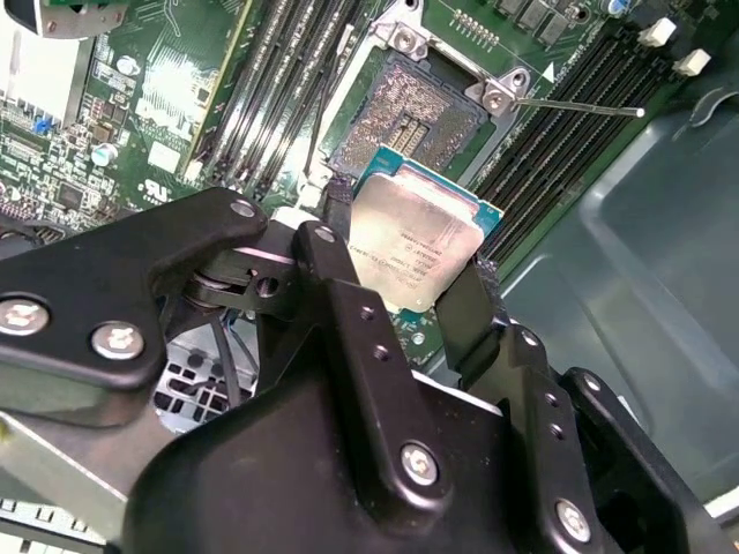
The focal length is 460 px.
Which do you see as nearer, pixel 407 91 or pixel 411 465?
pixel 411 465

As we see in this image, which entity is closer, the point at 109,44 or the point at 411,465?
the point at 411,465

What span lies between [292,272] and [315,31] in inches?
5.05

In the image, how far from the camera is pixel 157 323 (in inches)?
2.62

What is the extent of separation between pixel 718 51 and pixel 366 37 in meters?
0.146

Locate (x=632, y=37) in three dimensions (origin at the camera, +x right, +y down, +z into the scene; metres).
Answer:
(0.103, -0.093, 0.177)

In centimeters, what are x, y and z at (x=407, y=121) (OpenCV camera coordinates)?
(1.8, -6.9, 20.6)

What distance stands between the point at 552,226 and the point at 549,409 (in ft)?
0.546

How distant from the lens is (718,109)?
0.180 metres

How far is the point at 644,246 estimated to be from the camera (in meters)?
0.184

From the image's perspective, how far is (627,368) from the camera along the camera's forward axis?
164mm

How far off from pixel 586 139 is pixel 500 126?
1.55 inches

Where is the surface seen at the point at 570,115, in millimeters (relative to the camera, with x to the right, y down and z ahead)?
(90, -70, 201)

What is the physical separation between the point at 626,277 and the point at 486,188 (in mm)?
75

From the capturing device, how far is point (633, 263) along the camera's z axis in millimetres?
184

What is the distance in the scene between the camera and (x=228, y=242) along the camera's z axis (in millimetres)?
96

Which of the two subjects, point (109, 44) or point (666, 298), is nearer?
point (666, 298)

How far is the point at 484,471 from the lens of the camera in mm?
77

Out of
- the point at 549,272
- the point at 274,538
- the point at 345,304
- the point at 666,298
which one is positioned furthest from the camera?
the point at 549,272

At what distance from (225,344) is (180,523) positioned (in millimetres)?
201

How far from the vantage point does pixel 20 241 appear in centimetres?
24.9

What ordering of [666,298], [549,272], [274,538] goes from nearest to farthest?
[274,538]
[666,298]
[549,272]

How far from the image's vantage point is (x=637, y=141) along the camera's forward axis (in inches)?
8.28
